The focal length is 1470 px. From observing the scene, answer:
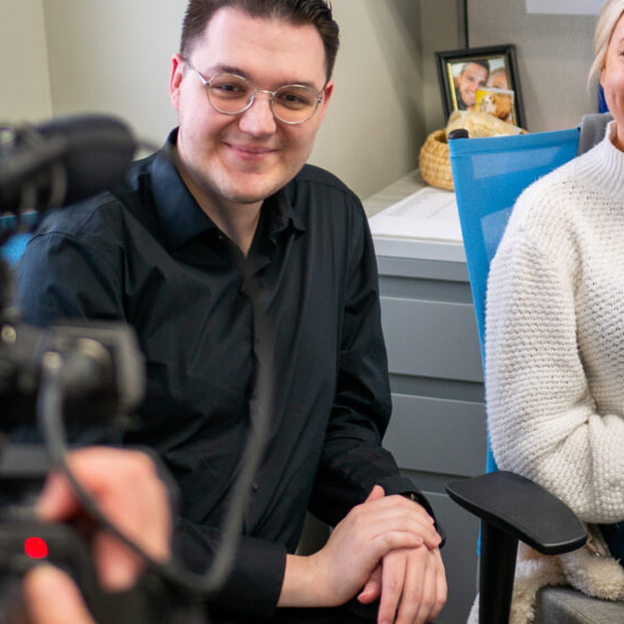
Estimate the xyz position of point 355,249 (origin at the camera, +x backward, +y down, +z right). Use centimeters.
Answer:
(-183, -8, 5)

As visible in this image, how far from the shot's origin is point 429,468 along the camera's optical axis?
7.77ft

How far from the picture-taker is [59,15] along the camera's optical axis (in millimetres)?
2433

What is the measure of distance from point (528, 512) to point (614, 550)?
0.73 ft

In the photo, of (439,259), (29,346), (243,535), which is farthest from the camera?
(439,259)

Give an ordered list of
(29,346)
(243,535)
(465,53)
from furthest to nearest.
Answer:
(465,53), (243,535), (29,346)

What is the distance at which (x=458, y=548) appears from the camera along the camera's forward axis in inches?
93.8

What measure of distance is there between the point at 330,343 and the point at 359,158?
2.88 feet

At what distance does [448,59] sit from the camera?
2.67 meters

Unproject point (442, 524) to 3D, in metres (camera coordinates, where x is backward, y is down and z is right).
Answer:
(-2.38, 0.34, 0.21)

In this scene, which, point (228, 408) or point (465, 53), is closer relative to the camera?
point (228, 408)

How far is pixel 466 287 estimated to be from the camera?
2.26 metres

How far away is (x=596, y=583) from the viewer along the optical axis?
5.72ft

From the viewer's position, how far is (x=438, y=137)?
267 centimetres

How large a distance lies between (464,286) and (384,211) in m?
0.26

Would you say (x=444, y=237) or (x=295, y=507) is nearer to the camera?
(x=295, y=507)

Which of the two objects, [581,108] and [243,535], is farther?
[581,108]

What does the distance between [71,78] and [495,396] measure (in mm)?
1024

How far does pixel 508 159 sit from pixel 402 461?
0.63 metres

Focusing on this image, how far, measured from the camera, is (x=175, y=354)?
164 centimetres

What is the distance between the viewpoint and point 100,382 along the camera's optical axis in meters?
0.70

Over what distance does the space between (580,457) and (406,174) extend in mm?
1107

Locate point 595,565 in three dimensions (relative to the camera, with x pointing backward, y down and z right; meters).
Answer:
(-1.75, 0.30, 0.34)
